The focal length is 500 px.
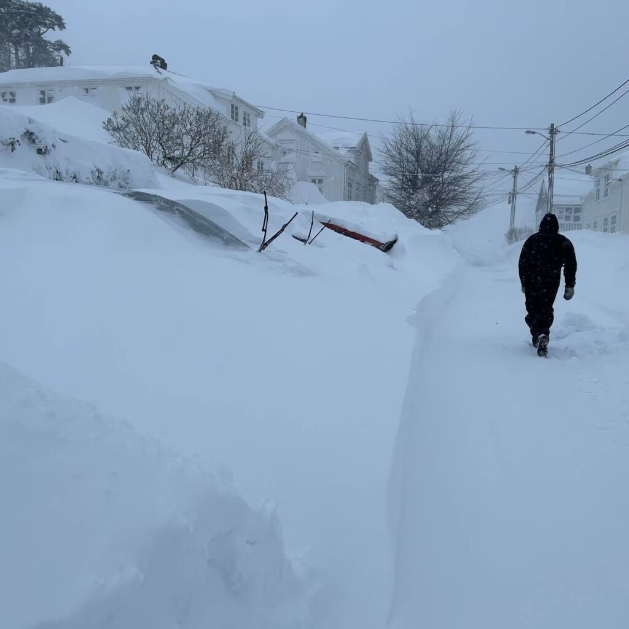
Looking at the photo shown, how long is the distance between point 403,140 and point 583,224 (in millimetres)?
19434

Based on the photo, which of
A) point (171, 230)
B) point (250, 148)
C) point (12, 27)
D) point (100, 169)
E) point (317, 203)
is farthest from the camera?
point (12, 27)

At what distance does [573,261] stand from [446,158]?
98.0 ft

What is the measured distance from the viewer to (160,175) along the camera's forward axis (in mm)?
13664

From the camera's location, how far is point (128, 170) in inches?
358

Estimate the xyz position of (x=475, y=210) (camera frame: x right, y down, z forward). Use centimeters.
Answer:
(1097, -707, 3416)

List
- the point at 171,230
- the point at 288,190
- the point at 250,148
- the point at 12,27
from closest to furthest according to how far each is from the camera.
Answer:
the point at 171,230 → the point at 250,148 → the point at 288,190 → the point at 12,27

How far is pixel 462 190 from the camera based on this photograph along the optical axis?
33.7 m

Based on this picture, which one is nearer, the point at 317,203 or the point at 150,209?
the point at 150,209

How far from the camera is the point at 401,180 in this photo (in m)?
34.3

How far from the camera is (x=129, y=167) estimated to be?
360 inches

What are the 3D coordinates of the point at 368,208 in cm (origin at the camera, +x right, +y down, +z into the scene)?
(220, -435, 2052)

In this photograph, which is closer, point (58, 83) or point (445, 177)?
point (58, 83)

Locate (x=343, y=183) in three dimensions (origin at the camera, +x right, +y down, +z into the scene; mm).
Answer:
(2303, -10301, 39469)

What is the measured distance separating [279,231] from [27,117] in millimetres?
4203

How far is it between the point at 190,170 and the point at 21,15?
114 feet

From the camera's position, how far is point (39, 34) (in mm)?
41625

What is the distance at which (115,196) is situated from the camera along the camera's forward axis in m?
5.43

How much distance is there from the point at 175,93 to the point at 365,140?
77.1 feet

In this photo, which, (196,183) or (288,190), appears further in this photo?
(288,190)

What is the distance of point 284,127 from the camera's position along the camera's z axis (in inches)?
1506

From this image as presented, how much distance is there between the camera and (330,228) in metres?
13.6

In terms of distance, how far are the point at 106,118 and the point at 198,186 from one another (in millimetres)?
11544
